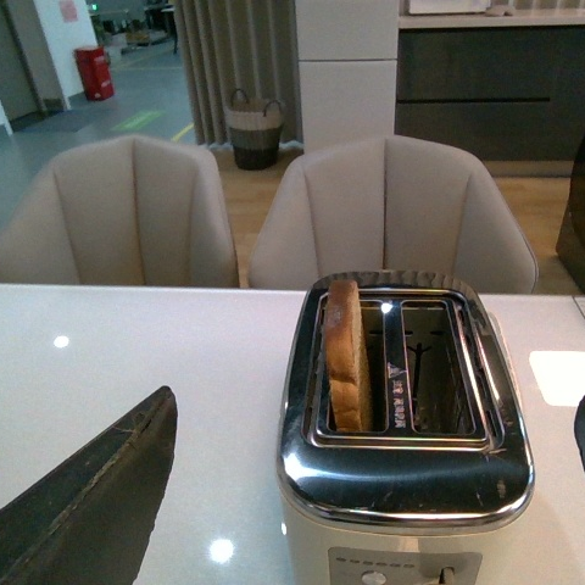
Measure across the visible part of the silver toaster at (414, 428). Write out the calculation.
Actual size ~ 15.0 cm
Edges: (280, 428), (524, 428)
Size in pixels = 524 - 280 = 244 px
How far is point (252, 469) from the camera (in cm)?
50.1
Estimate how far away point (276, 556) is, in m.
0.424
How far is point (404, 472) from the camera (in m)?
0.270
